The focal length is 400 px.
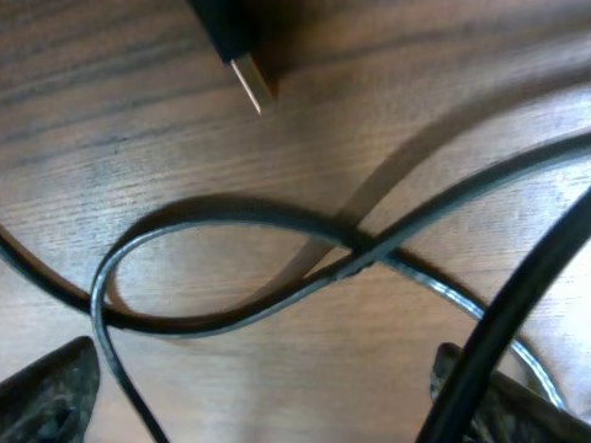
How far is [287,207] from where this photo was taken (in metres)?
0.124

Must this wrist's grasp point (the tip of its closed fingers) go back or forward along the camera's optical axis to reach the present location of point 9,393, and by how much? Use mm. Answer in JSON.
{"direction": "back", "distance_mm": 30}

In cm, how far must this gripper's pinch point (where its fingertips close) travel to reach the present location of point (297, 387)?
10.6

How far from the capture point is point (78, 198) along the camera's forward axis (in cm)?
13.6

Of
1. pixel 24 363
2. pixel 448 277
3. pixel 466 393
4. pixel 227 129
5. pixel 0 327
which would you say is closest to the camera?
pixel 466 393

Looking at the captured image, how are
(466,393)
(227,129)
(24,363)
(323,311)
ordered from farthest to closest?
(24,363)
(323,311)
(227,129)
(466,393)

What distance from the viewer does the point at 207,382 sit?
7.98 inches

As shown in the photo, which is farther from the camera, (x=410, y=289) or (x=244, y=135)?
(x=410, y=289)

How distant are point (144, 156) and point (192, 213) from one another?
24mm

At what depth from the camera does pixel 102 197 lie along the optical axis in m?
0.134

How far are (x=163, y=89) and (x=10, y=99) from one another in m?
0.051

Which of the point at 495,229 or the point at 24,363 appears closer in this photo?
the point at 495,229

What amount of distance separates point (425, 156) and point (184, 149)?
0.068 metres

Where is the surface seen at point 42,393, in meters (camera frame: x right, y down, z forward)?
(-0.048, 0.033, 0.072)

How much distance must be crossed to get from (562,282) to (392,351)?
6.4cm

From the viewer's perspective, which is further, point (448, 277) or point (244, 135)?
point (448, 277)

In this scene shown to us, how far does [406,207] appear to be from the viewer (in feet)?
0.385

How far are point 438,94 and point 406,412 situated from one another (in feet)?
0.497

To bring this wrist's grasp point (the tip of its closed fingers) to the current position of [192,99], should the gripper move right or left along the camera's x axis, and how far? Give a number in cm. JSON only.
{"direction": "left", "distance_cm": 2.1}

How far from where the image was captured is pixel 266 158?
0.375 feet

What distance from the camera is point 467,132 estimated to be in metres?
0.101

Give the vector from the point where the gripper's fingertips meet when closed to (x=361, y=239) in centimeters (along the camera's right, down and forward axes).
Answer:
(2.7, -2.9, 3.1)

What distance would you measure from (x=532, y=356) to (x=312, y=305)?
81 mm

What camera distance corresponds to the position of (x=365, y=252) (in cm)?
12.6

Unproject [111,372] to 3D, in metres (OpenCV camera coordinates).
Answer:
(-0.095, 0.078, 0.199)

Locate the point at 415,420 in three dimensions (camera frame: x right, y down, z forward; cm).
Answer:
(5.6, 9.3, 19.1)

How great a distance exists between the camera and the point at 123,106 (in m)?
0.111
